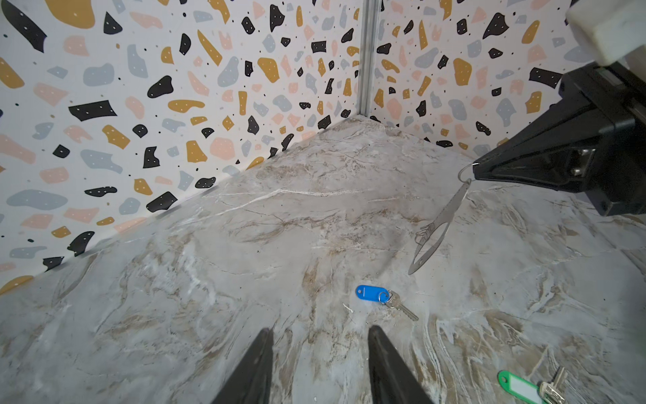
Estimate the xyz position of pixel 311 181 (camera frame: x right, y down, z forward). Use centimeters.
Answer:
(-1.7, -7.0, 53.6)

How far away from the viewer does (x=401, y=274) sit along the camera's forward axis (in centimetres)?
36.4

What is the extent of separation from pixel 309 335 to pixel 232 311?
0.395 ft

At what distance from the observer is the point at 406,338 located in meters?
0.30

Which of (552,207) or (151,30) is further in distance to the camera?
(552,207)

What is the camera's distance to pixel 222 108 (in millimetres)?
505

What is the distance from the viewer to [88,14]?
32.5 cm

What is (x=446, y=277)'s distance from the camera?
35.7cm

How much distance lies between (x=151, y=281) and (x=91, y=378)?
0.13 metres

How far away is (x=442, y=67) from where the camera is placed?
579mm

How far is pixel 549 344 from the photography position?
0.29 m

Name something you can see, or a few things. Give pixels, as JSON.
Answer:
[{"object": "keyring", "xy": [440, 224]}]

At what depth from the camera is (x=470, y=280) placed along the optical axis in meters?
0.35

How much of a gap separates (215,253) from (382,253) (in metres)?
0.30

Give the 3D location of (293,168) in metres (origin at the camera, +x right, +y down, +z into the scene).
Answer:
(-0.063, -0.104, 0.574)

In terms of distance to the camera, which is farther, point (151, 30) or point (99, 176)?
point (99, 176)

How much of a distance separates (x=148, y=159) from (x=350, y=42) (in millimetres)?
598

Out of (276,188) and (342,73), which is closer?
(276,188)
